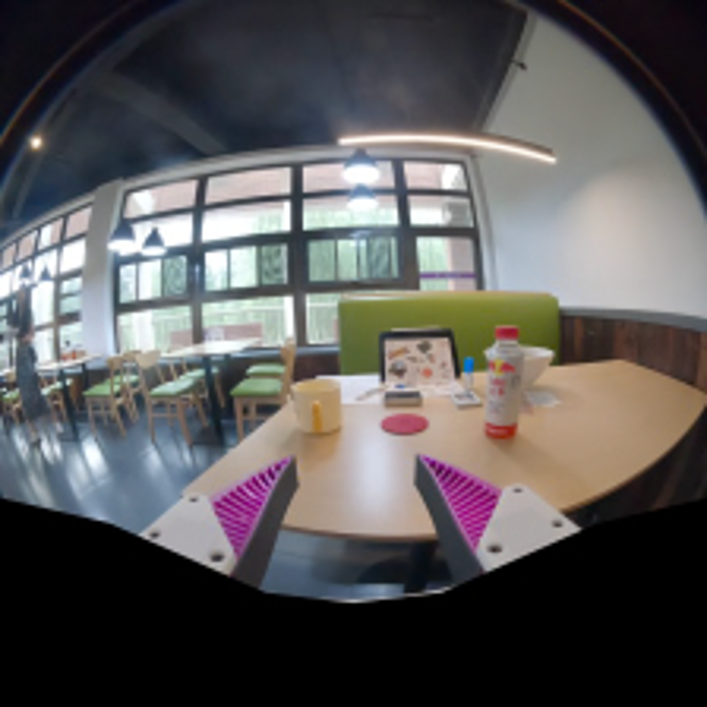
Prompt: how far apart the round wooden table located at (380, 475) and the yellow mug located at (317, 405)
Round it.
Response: 17 centimeters

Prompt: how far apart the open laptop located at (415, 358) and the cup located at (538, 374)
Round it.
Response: 38 centimeters

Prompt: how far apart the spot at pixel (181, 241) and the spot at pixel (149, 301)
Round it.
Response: 89 centimeters

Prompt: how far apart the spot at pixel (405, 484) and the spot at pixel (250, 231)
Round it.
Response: 334 centimeters

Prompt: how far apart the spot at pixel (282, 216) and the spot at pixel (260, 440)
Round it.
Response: 312 centimeters

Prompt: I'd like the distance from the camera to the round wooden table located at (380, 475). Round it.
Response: 33 centimeters

